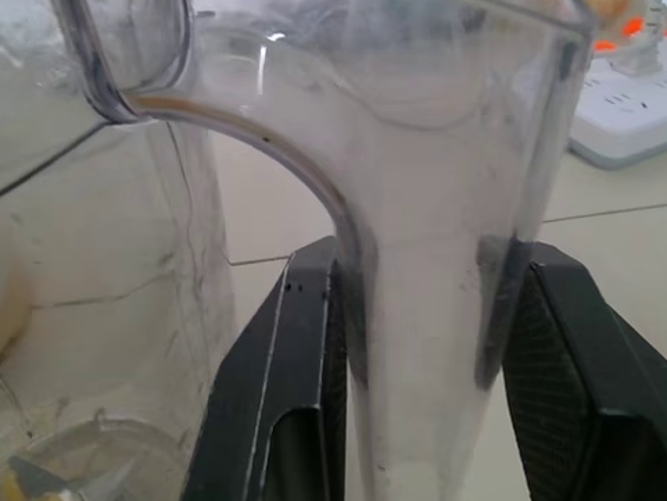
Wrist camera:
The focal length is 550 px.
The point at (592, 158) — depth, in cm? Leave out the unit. 32.3
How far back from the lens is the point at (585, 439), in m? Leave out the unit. 0.061
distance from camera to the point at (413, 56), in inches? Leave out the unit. 3.6
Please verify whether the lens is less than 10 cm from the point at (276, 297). Yes
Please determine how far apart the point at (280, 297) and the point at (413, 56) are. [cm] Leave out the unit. 4.7
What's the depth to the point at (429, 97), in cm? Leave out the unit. 8.6
